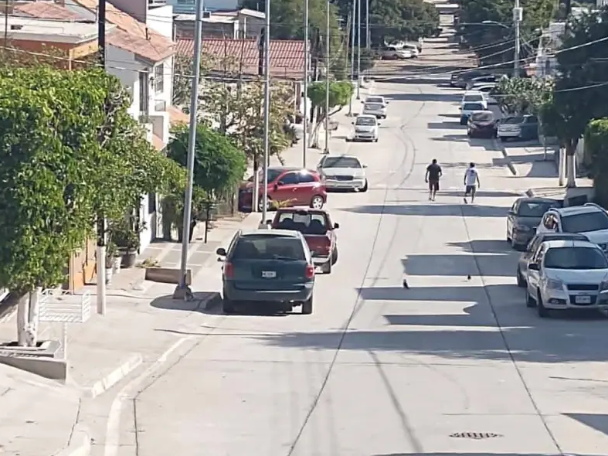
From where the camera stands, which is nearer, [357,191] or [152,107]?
[152,107]

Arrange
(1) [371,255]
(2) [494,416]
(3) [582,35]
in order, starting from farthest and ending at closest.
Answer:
(3) [582,35] > (1) [371,255] > (2) [494,416]

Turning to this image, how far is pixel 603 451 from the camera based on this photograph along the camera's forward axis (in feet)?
58.1

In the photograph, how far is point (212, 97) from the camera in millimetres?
53577

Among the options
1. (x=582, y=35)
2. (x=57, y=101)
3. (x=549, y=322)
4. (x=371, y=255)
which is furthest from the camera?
(x=582, y=35)

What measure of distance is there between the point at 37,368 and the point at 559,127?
37566 mm

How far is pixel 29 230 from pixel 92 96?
1.71m

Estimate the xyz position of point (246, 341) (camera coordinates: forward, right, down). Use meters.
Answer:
(28.43, -1.02, 2.03)

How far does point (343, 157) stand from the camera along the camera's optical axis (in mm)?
63082

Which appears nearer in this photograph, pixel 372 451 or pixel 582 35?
pixel 372 451

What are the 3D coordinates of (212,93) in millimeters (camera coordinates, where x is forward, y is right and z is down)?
(54021, -3114, -4573)

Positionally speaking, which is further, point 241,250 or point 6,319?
point 241,250

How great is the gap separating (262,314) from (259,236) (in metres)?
1.72

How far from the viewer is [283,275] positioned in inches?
1256

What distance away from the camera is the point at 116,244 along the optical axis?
118 feet

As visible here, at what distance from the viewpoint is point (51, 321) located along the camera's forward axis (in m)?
25.0

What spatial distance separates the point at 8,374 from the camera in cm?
2118

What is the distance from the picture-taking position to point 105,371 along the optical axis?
23.0 metres

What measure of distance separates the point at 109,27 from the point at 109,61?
130 inches

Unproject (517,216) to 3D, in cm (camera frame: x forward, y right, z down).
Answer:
(4489, 609, -32)

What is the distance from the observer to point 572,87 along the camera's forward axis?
180ft

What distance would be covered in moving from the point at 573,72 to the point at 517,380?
32676 mm

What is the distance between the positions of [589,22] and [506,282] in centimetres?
1936
